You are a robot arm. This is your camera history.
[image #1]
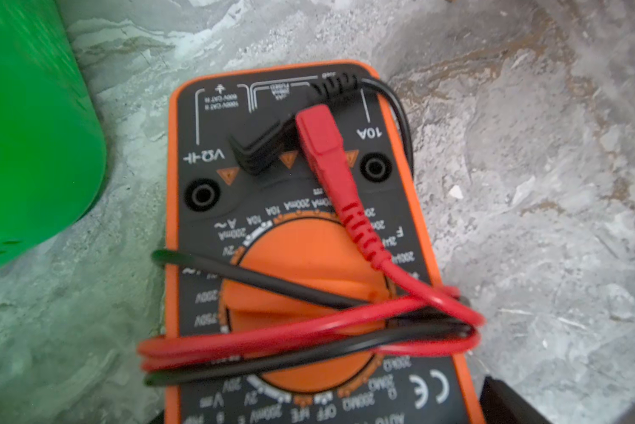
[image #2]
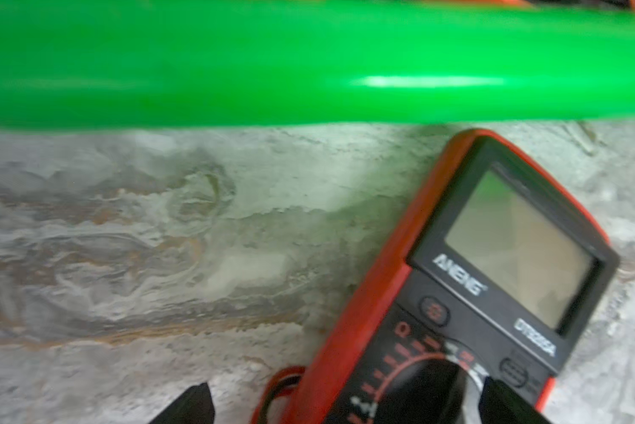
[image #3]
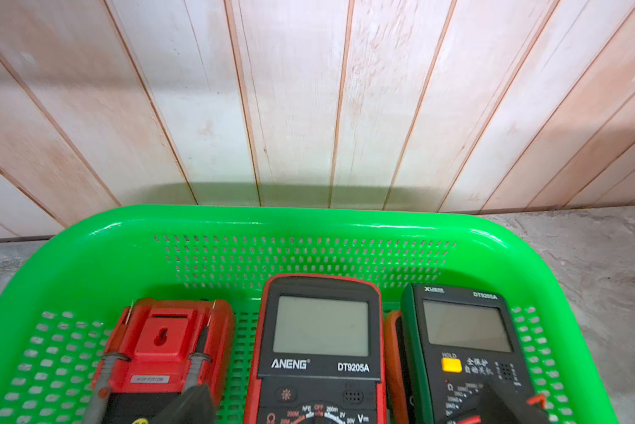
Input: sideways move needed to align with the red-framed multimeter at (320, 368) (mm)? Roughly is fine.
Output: 16 to the left
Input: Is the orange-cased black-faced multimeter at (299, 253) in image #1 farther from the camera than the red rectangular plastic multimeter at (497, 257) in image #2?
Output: Nope
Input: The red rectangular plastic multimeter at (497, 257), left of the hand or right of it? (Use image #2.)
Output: right
